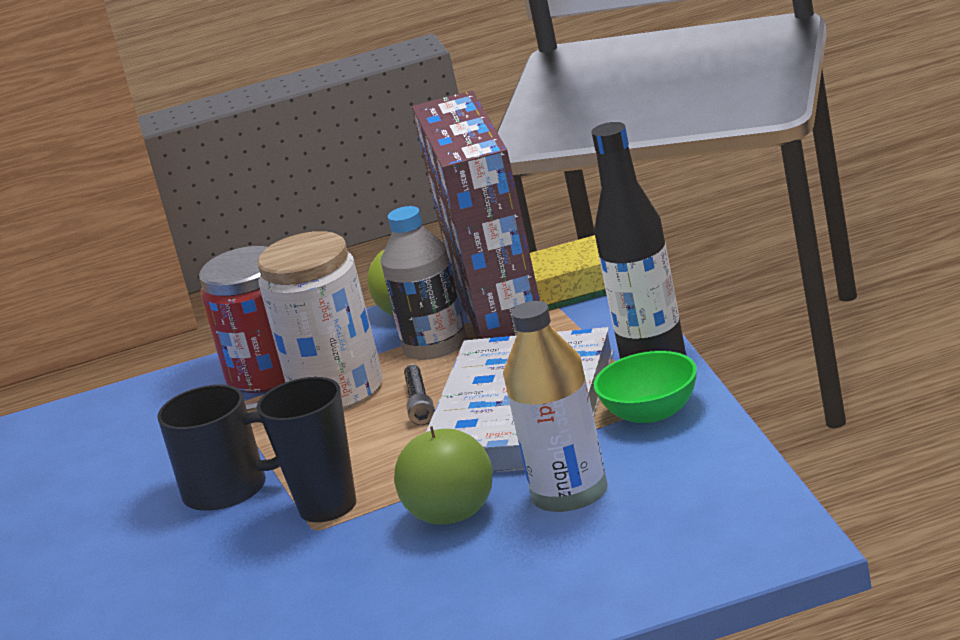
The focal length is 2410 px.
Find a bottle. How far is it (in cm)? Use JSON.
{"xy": [421, 288], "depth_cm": 225.5}
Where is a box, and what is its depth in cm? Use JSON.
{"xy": [477, 211], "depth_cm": 220.7}
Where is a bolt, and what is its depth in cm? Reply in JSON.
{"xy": [417, 397], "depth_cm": 216.9}
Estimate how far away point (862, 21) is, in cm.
469.3
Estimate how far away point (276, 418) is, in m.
2.005
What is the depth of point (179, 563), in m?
2.044
